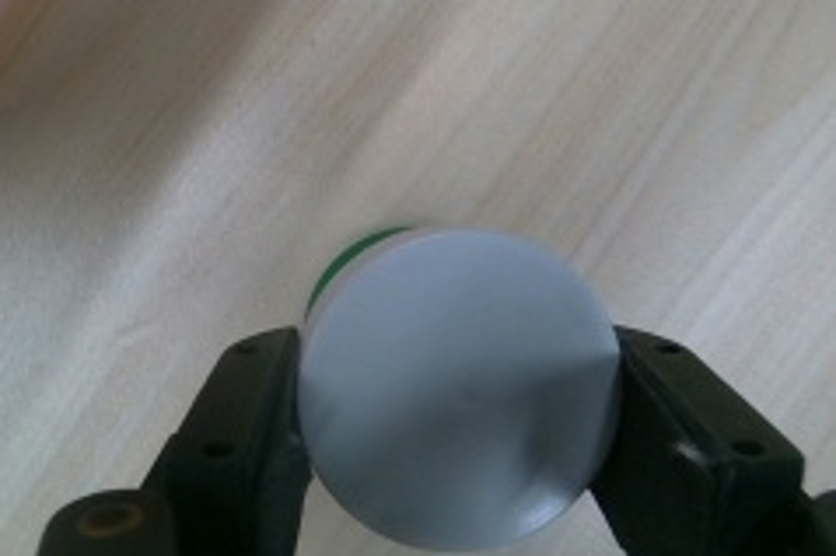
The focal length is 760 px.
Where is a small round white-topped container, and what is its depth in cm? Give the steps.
Location: (459, 389)
Opposite edges: (458, 229), (458, 550)
Size in pixels = 550 - 229 = 321 px
Actual size ≈ 3.9 cm
Depth = focal length × actual size / size in pixels = 760 × 3.9 / 321 = 9.2 cm
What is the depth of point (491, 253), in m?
0.090
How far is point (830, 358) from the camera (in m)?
0.165
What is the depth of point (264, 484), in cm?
7.6
